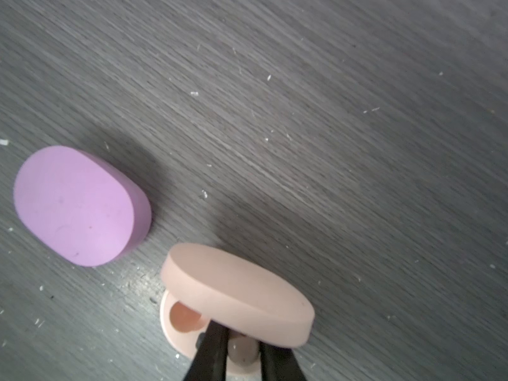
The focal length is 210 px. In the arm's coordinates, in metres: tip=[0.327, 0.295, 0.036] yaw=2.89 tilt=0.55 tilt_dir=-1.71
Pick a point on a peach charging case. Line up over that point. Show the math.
Peach charging case: at (184, 332)
Going straight down, the gripper lands at: (245, 294)
Gap right in the picture ≈ -0.026 m
Gap up in the picture ≈ -0.010 m
Picture right, in the arm's axes = (cos(yaw), sin(yaw)) = (cos(2.89), sin(2.89)) = (-0.969, 0.249)
Picture up, in the arm's axes = (-sin(yaw), cos(yaw)) = (-0.249, -0.969)
Move = gap right * picture right + gap up * picture up = -0.026 * (-0.969, 0.249) + (-0.010) * (-0.249, -0.969) = (0.028, 0.003) m
Goal = tip + move = (0.327, 0.295) + (0.028, 0.003) = (0.355, 0.298) m
Length of the move = sqrt(0.028^2 + 0.003^2) = 0.028 m
Lined up to begin with (within 0.02 m)? 0.028 >= 0.02, so no
